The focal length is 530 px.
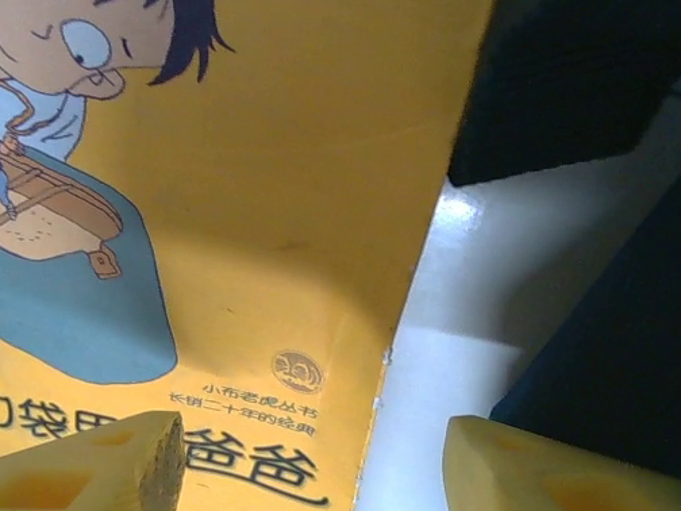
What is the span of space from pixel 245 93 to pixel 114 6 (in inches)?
0.86

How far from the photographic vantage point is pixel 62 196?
92 mm

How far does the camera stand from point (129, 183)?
0.088 metres

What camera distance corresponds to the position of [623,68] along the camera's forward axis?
6.9cm

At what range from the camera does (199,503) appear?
14.0cm

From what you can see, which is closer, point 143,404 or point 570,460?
point 570,460

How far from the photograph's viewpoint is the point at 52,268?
0.335 feet

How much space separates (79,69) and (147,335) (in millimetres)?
54

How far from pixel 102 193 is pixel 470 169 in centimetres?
6.2

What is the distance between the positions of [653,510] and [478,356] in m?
0.045

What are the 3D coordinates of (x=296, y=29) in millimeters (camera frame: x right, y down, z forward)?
(-6, -31, 70)

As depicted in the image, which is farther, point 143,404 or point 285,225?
point 143,404

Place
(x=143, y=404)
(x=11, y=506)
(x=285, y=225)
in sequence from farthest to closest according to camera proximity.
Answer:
1. (x=143, y=404)
2. (x=285, y=225)
3. (x=11, y=506)

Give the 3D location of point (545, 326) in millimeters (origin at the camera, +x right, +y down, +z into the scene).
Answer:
(37, 13, 99)

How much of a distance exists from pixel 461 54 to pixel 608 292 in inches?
1.77

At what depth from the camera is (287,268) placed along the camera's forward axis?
0.093 meters

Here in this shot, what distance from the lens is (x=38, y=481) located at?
69 mm

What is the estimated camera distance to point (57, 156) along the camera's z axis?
87mm

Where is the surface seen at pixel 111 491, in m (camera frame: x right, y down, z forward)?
(-0.028, 0.029, 0.064)

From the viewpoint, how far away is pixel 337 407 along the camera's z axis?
11.1 centimetres

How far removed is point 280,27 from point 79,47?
31 millimetres

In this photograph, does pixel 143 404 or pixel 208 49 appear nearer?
pixel 208 49

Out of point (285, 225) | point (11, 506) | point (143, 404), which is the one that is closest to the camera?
point (11, 506)
